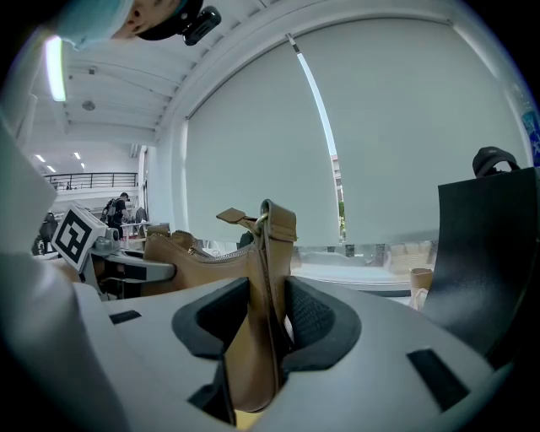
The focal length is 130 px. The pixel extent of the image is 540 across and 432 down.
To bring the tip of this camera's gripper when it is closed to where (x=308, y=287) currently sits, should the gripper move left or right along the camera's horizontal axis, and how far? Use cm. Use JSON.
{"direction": "right", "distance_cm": 3.4}

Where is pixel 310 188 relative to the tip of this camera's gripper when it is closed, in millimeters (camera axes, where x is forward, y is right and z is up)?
(656, 265, 200)

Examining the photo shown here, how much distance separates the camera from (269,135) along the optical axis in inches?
33.96

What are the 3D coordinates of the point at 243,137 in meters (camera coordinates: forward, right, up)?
(0.988, -0.223, 0.636)

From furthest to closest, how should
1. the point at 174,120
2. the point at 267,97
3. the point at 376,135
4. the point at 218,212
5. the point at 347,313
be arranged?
the point at 174,120, the point at 218,212, the point at 267,97, the point at 376,135, the point at 347,313

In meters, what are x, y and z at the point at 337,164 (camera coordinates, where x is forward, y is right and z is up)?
(0.652, 0.385, 0.270)

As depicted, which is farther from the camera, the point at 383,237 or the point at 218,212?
the point at 218,212

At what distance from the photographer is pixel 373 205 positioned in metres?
0.554

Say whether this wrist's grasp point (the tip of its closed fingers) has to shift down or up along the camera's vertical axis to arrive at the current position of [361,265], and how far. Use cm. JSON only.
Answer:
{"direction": "down", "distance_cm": 43.7}

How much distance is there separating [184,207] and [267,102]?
159.3 centimetres

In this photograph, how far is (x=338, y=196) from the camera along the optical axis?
681mm

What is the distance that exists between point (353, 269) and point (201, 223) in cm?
167.0

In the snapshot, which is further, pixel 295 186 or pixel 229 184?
pixel 229 184

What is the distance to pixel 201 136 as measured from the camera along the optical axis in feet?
4.343

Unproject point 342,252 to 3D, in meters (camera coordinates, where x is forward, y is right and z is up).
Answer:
(1.088, 0.702, -0.387)

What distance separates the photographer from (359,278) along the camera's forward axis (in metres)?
0.783

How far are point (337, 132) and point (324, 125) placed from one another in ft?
0.328

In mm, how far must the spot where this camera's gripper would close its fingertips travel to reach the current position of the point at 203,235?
1527

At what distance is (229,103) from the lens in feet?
3.443

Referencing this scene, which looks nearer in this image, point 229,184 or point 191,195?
point 229,184

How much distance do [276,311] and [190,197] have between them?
178.7 centimetres

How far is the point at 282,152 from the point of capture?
830 mm

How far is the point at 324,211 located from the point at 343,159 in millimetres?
323

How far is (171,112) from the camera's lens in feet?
4.680

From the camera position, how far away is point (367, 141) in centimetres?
53.1

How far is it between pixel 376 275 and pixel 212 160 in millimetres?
1826

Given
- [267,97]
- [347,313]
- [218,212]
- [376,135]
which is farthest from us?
[218,212]
